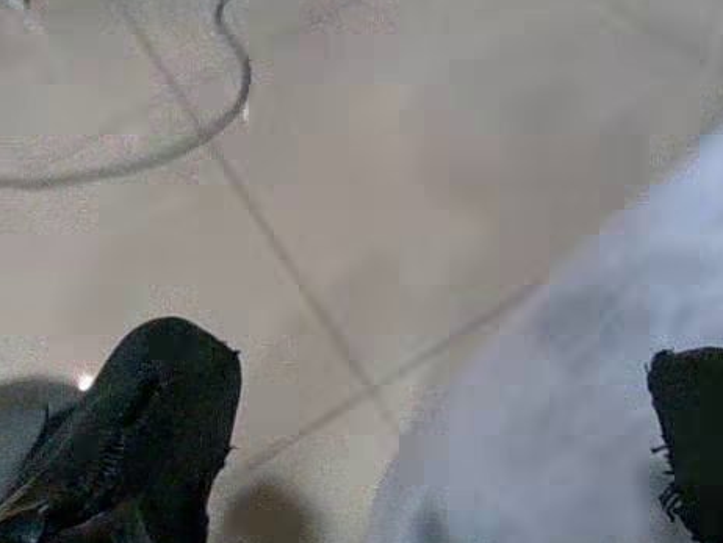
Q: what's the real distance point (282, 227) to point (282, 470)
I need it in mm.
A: Approx. 289 millimeters.
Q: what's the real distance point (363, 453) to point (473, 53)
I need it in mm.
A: Approx. 541 millimeters.
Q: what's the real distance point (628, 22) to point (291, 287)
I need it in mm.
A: Approx. 554 millimeters.
